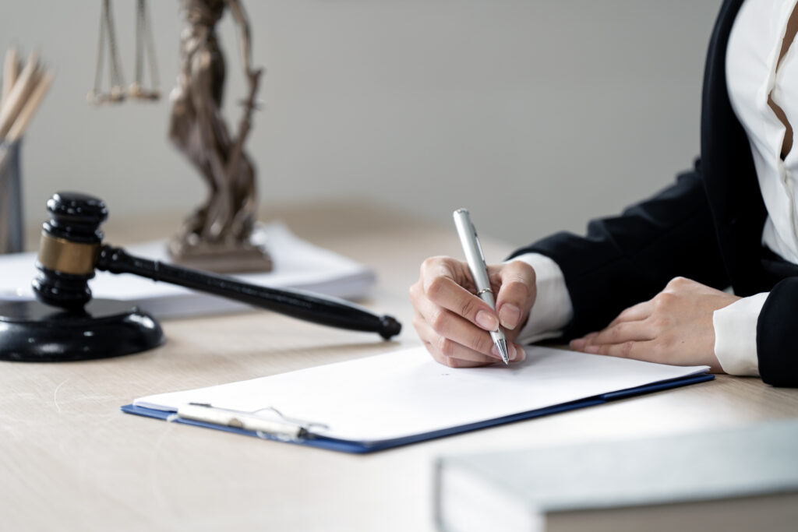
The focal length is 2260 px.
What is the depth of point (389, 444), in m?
1.37
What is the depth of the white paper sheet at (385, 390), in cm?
141.6
